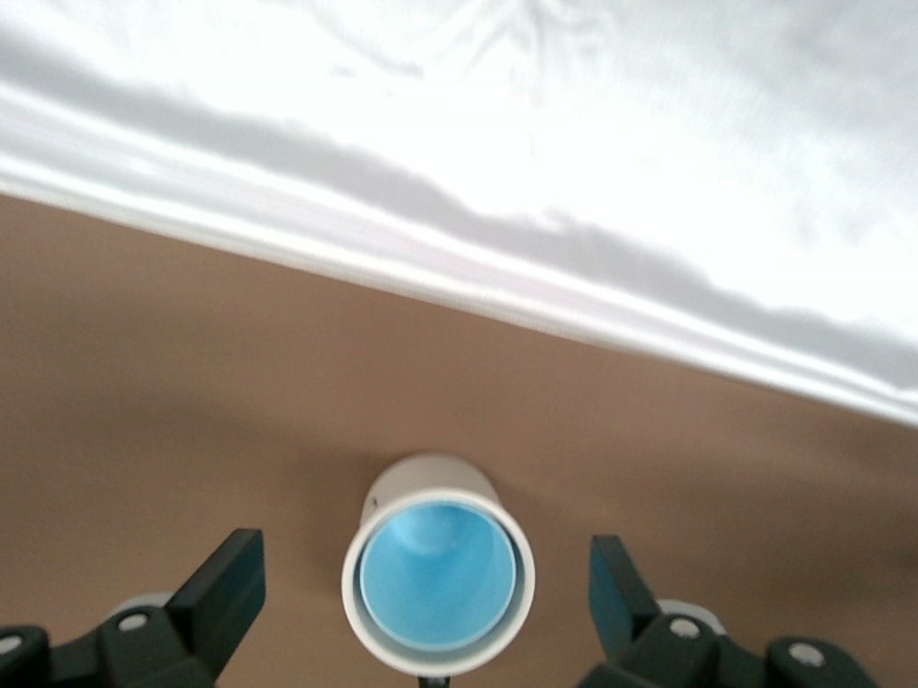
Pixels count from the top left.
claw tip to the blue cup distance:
7 inches
